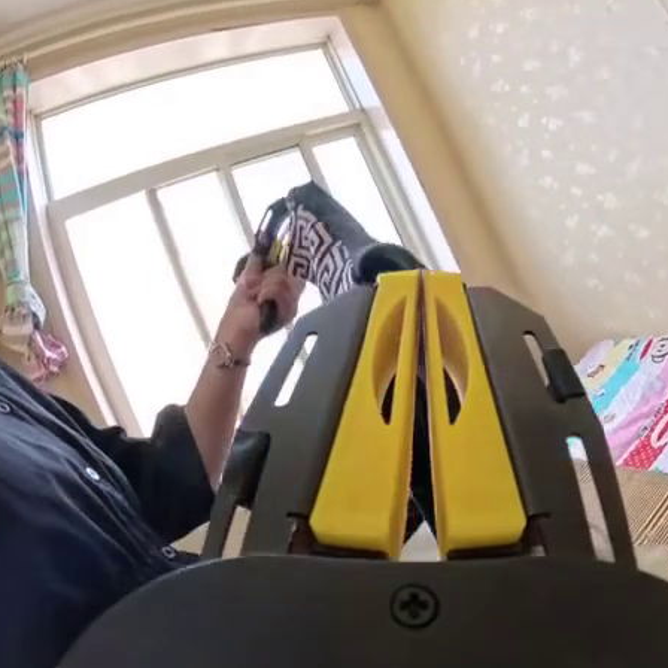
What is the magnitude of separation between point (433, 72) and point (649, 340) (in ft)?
5.96

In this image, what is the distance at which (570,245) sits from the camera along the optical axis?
1.72 meters

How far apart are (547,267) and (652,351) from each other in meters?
0.72

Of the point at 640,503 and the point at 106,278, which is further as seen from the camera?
the point at 106,278

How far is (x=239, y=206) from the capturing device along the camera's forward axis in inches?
84.90

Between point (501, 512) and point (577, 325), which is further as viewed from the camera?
point (577, 325)

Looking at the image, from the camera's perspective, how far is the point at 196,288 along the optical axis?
208.2cm

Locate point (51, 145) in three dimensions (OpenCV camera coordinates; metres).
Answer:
(-1.633, -0.977, 1.935)

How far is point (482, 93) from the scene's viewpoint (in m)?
1.76

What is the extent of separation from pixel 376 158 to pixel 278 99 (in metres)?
0.70

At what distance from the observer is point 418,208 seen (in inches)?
88.08

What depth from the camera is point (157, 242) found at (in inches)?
80.74

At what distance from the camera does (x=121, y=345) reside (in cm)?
196.5

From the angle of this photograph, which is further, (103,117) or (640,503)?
(103,117)

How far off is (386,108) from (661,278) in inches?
65.85

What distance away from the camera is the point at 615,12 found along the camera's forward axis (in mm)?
959

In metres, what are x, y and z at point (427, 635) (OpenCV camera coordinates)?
(0.010, 0.038, 0.045)
